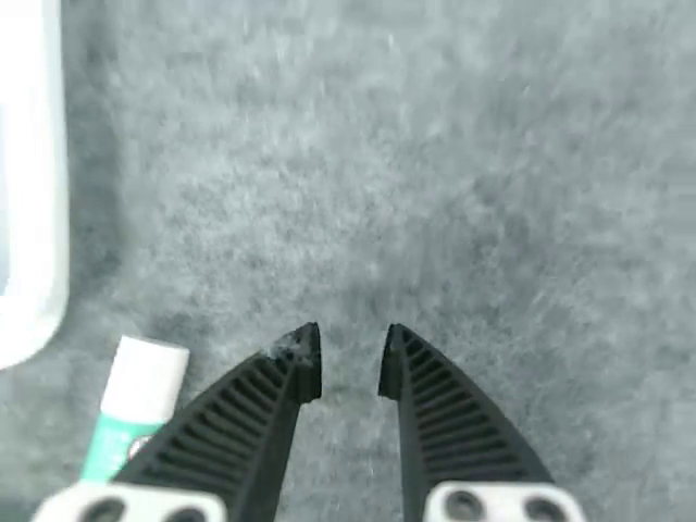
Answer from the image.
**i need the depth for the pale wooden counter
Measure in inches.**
No pale wooden counter in view.

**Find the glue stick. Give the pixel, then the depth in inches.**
x=136, y=408, 5.8 inches

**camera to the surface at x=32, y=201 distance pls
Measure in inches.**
6.7

